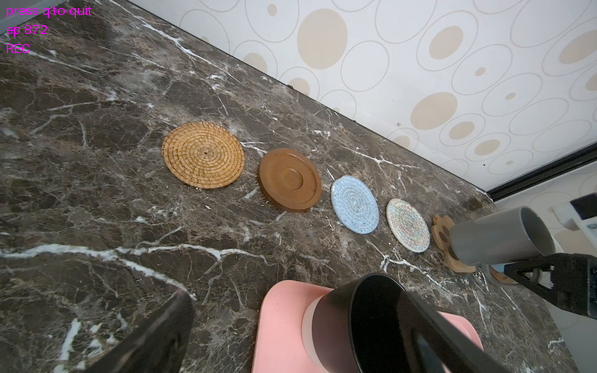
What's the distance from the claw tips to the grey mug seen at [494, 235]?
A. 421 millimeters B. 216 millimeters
A
